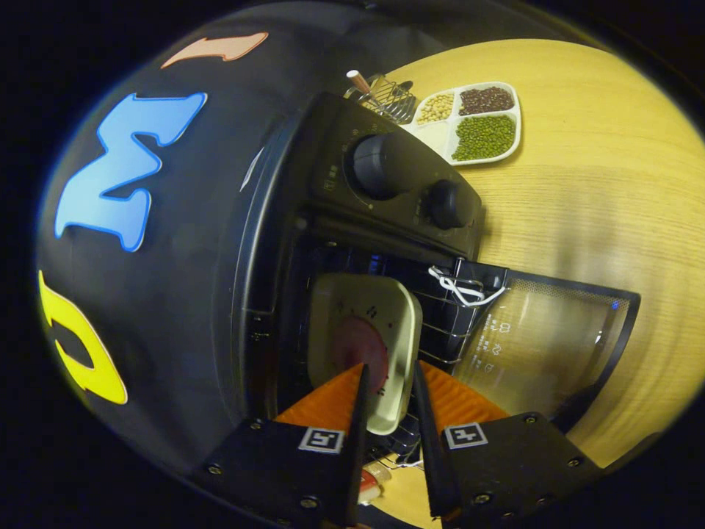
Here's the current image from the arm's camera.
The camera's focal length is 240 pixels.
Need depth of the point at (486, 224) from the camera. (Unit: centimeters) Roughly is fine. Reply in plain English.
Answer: Measured from the camera, the point at (486, 224) is 19 centimeters away.
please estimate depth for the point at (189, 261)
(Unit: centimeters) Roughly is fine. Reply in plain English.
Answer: From the lens, the point at (189, 261) is about 33 centimeters away.
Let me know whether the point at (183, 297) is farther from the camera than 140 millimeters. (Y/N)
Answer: Y
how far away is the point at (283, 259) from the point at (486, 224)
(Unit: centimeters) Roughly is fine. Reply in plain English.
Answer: The estimated distance from the point at (283, 259) to the point at (486, 224) is 19 centimeters.
